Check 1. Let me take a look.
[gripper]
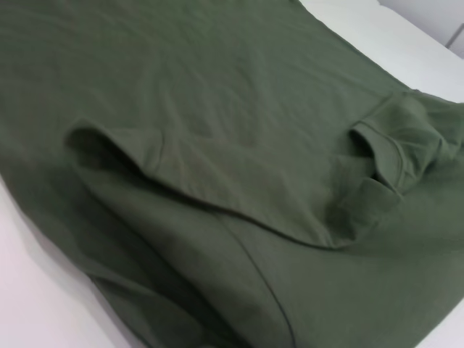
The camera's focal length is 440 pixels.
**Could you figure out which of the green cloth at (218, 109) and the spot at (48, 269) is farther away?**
the green cloth at (218, 109)

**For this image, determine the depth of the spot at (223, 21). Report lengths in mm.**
~519 mm

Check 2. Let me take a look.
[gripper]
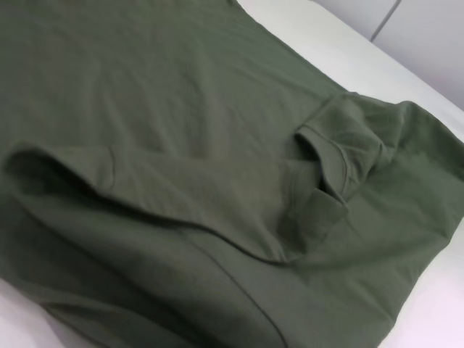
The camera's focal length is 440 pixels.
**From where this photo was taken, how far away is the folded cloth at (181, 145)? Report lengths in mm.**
~342 mm

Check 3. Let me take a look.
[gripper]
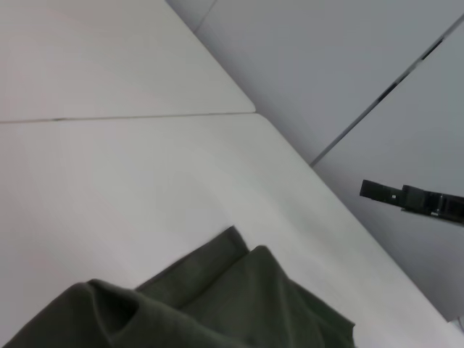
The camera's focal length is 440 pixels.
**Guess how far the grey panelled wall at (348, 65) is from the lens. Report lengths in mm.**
~827 mm

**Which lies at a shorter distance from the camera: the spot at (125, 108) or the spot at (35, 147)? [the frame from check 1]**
the spot at (35, 147)

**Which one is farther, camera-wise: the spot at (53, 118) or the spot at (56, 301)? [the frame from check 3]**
the spot at (53, 118)

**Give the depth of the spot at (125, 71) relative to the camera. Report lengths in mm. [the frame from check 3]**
~652 mm

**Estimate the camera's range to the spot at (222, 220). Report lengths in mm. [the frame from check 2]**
~288 mm

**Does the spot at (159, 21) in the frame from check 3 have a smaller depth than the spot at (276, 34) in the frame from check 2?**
nope

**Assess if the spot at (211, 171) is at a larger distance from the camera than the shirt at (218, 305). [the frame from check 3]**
yep

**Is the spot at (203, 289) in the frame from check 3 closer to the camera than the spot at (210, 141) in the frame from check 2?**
nope

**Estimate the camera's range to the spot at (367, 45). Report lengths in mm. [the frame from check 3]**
~805 mm

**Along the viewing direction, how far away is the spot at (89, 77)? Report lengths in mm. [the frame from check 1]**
~343 mm

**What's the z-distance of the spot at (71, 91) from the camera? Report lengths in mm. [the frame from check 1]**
~323 mm

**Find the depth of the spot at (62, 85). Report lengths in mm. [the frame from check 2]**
~332 mm

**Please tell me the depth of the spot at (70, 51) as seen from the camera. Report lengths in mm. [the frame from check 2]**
~371 mm

